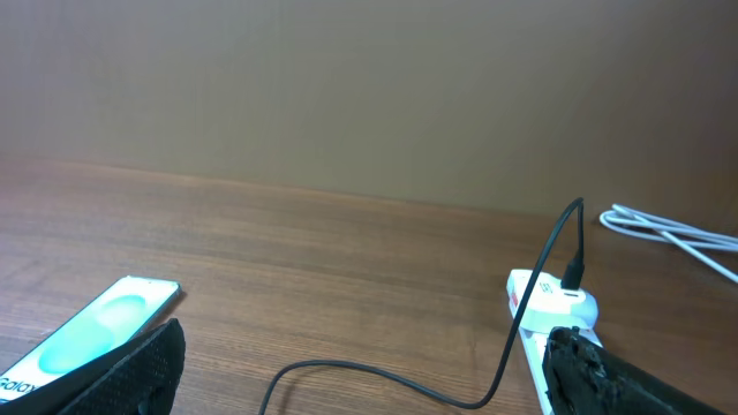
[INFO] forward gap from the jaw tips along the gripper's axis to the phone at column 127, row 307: 20.5 cm.
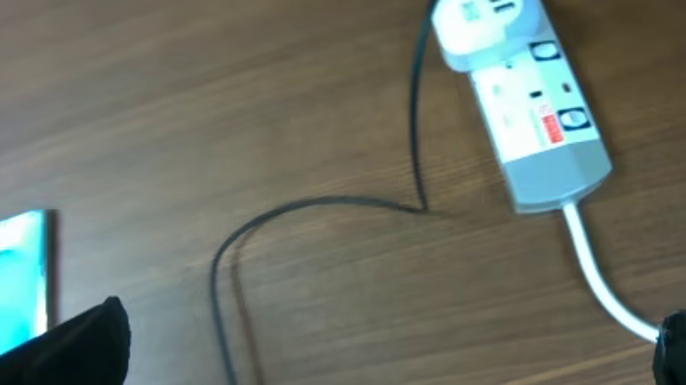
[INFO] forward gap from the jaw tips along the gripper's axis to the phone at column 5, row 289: 24.5 cm.
